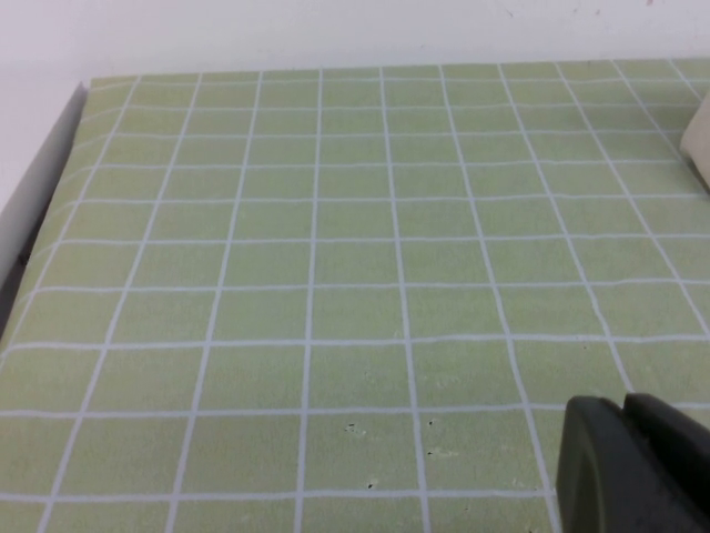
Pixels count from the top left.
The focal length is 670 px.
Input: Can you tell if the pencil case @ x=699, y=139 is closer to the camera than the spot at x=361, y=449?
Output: nope
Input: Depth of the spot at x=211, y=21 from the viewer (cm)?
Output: 56.6 cm
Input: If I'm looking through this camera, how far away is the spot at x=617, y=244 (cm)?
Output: 39.1 cm
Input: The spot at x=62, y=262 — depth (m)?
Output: 0.393 m
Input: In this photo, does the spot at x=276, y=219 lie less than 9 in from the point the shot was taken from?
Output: nope
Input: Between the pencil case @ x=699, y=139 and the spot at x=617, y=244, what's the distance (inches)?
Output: 4.6 in
